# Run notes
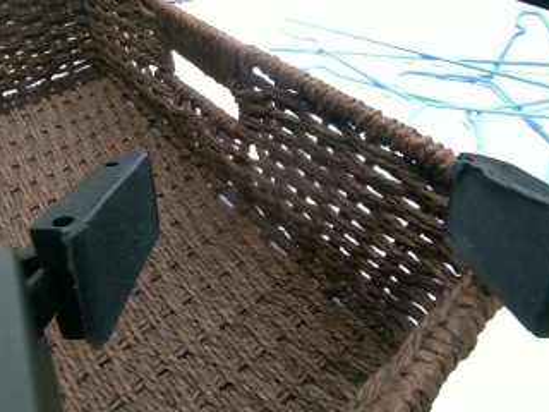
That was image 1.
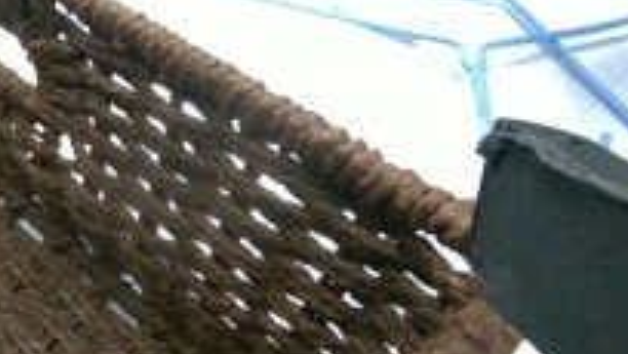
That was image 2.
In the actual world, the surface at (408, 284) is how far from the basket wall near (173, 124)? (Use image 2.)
6.9 cm
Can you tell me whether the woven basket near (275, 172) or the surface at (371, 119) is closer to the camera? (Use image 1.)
the surface at (371, 119)
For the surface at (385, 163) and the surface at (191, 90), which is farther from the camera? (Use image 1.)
the surface at (191, 90)
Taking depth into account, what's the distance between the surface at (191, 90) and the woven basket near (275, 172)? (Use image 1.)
9.3 cm
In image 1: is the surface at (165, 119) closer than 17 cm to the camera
no
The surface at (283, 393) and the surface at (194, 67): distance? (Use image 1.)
18.8 cm
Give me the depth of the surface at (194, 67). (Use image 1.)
22.5 cm
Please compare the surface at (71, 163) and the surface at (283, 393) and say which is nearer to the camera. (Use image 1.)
the surface at (283, 393)
